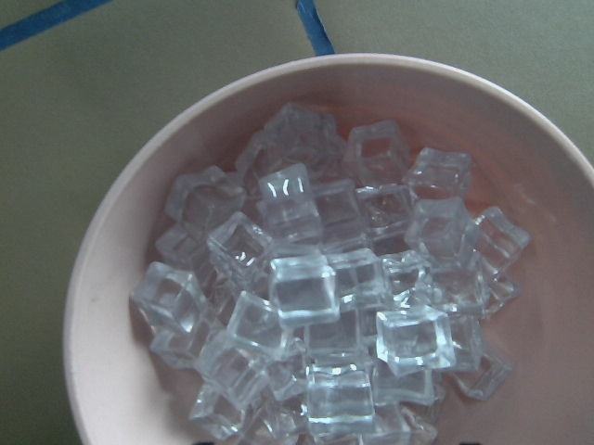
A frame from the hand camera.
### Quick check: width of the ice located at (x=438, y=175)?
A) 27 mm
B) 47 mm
A)

